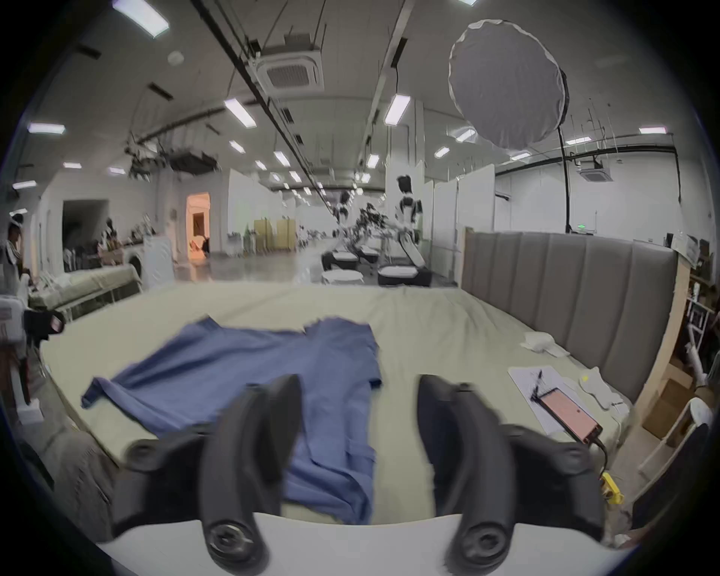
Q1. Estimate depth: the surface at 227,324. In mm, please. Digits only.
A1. 604

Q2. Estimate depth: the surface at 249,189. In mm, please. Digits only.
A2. 6924

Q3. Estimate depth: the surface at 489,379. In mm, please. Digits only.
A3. 389

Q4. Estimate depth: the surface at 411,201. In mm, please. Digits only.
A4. 2388

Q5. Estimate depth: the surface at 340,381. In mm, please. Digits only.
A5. 387

